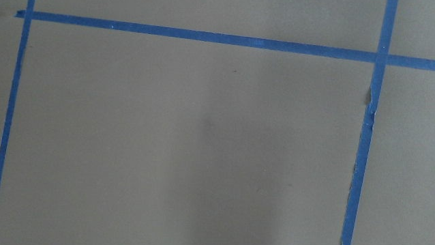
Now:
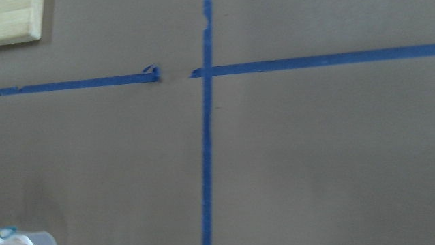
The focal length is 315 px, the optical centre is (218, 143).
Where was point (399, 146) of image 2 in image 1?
[147, 102]
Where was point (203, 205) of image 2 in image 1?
[6, 124]
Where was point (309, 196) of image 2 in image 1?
[82, 128]
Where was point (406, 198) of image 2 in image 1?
[143, 140]
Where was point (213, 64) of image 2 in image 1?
[34, 9]
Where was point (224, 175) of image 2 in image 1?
[26, 103]
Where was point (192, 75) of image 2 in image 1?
[17, 15]
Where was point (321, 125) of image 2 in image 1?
[100, 76]
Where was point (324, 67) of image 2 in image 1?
[112, 30]
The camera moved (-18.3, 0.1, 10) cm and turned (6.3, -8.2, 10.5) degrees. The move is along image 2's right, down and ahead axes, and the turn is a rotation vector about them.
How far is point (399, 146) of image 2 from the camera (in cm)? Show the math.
In image 1: (147, 102)
Lens distortion: small
Without the rotation = (147, 102) rotated by (-6.3, 8.2, -10.5) degrees = (190, 146)
Shift in x = 190 − 399 = -209 px
Pixels from centre = 190 − 218 = -28 px
Depth = (focal length × move right − pixels from centre × move ahead) ÷ shift = (315 × (-18.3) − (-28) × 10) ÷ (-209) = (-5764.5 − (-280)) ÷ (-209) = -5484.5 ÷ (-209) = 26.2 cm
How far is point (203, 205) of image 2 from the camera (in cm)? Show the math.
In image 1: (6, 124)
Lens distortion: small
Without the rotation = (6, 124) rotated by (-6.3, 8.2, -10.5) degrees = (68, 191)
Shift in x = 68 − 203 = -135 px
Pixels from centre = 68 − 218 = -150 px
Depth = (focal length × move right − pixels from centre × move ahead) ÷ shift = (315 × (-18.3) − (-150) × 10) ÷ (-135) = (-5764.5 − (-1500)) ÷ (-135) = -4264.5 ÷ (-135) = 31.6 cm
